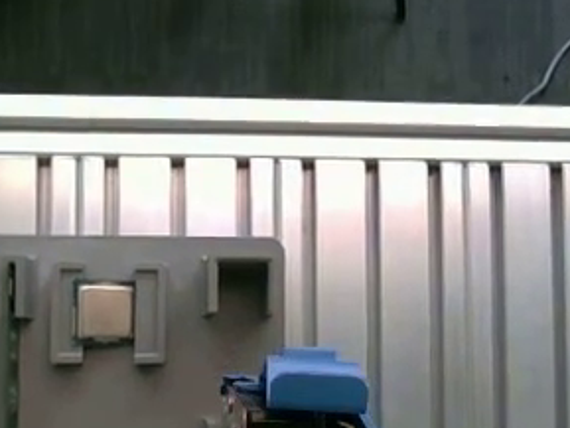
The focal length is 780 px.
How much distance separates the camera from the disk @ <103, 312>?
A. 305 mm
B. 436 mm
B

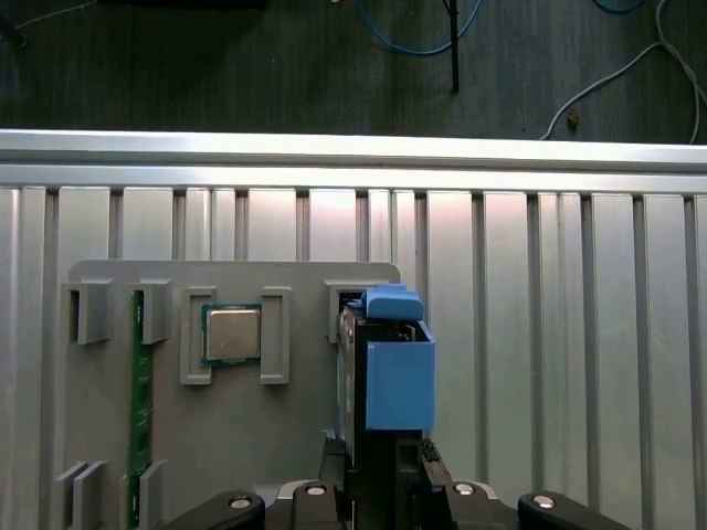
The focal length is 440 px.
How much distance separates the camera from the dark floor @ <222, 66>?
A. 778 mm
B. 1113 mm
B

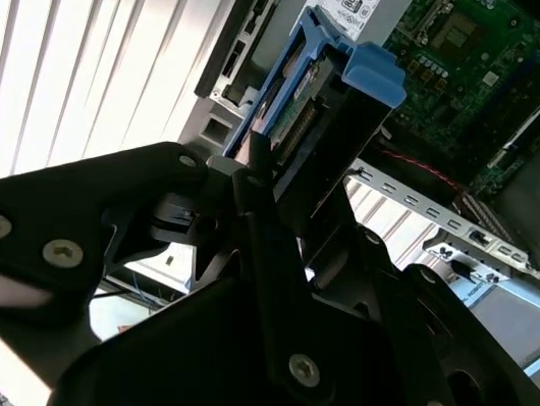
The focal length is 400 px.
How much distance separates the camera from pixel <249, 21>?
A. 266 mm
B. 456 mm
A

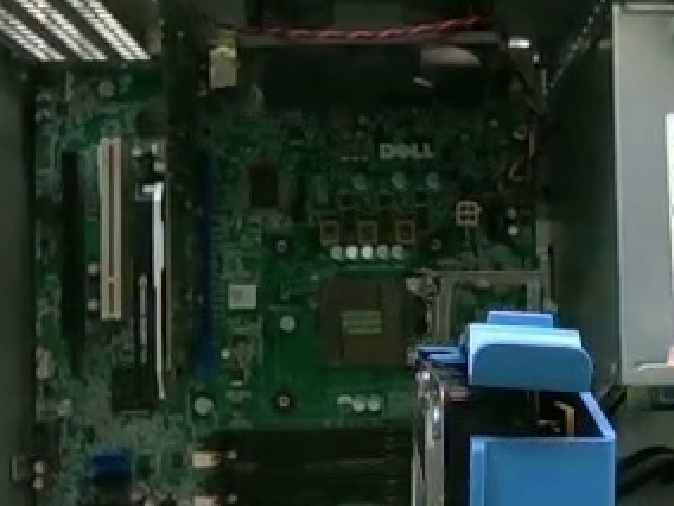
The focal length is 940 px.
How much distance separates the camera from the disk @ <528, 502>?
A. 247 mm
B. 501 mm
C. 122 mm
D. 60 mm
C

